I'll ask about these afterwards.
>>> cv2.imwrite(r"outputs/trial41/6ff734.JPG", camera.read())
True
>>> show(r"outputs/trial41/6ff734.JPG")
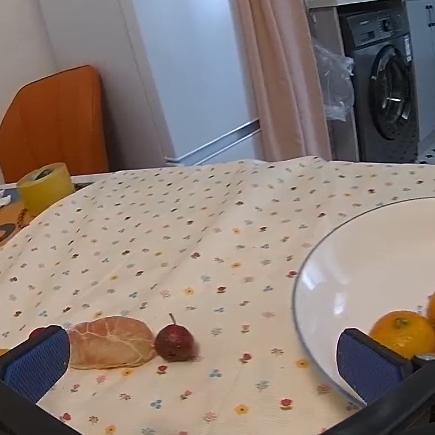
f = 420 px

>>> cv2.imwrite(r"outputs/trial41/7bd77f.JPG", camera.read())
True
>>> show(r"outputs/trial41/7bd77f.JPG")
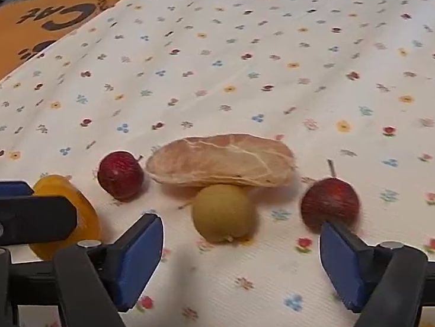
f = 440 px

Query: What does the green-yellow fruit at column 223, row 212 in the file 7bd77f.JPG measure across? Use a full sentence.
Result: The green-yellow fruit at column 223, row 212 in the file 7bd77f.JPG is roughly 28 millimeters across.
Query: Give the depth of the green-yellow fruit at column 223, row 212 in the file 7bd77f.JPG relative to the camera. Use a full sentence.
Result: The depth of the green-yellow fruit at column 223, row 212 in the file 7bd77f.JPG is 184 millimeters.
